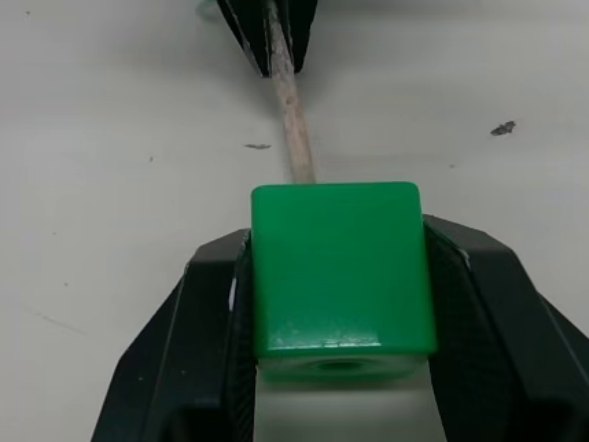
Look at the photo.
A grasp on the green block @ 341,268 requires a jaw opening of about 0.027 meters.
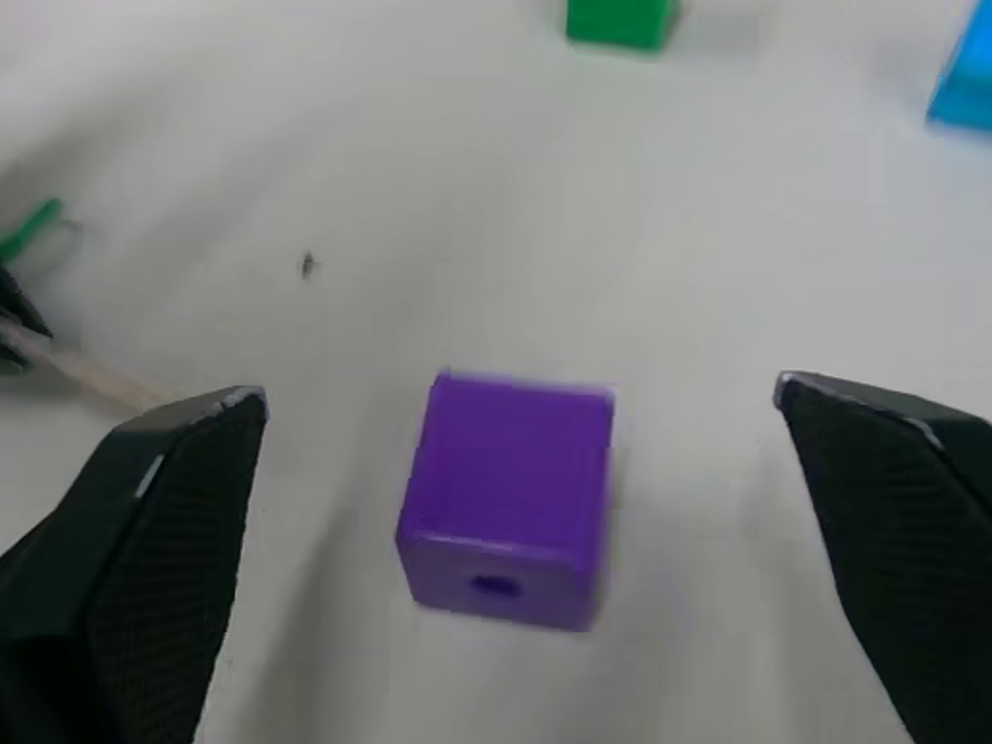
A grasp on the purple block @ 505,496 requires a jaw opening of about 0.028 meters.
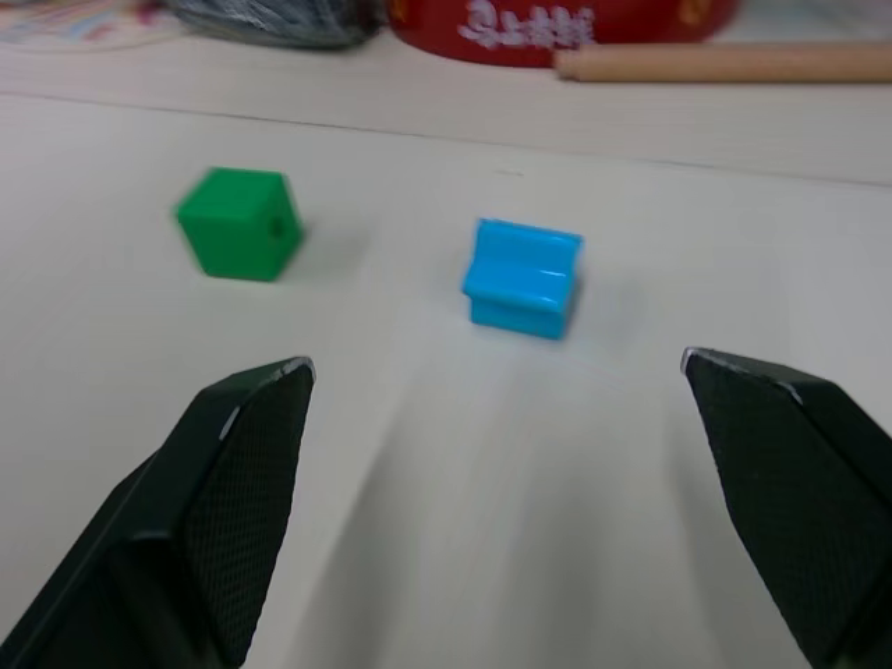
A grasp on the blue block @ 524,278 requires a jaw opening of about 0.032 meters.
